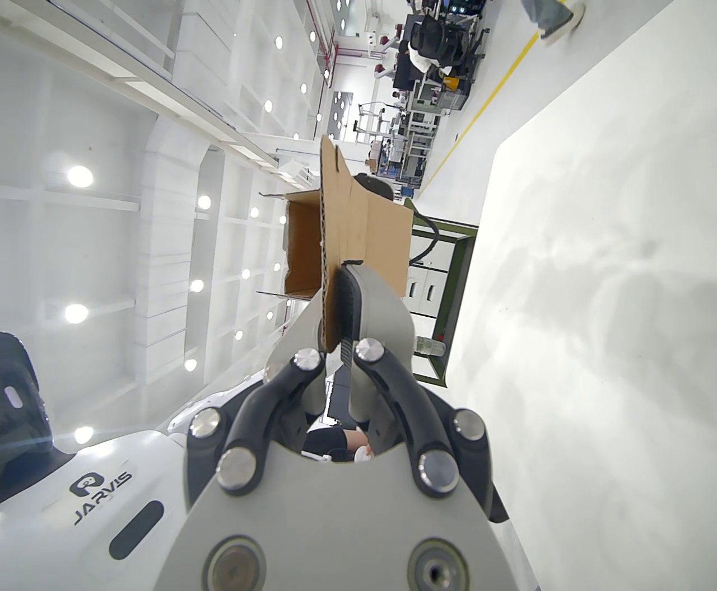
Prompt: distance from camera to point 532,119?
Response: 1.5 feet

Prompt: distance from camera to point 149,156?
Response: 12.0 feet

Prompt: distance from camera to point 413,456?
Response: 0.2 feet

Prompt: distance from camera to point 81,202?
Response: 9.9 feet

